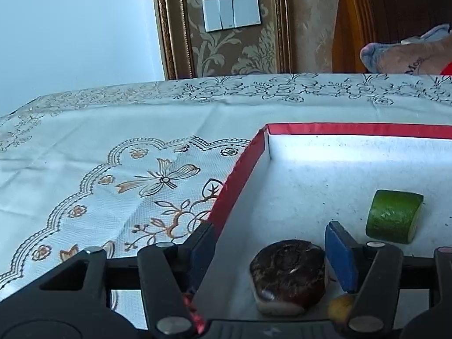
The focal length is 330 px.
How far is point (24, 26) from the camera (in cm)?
63.6
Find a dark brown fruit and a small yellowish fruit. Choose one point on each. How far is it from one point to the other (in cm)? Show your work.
Dark brown fruit: pixel (288, 277), depth ≈ 15.1 cm
Small yellowish fruit: pixel (341, 305), depth ≈ 13.1 cm
Offset in the image plane ≈ 2.3 cm
Depth offset = 15.1 − 13.1 = 2.0 cm
Distance = √(offset in the image plane² + depth offset²) = √(2.3² + 2.0²) = 3.0 cm
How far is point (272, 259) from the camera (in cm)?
16.2
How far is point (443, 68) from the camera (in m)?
0.902
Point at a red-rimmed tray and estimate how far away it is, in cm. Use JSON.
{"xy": [414, 131], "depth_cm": 26.9}
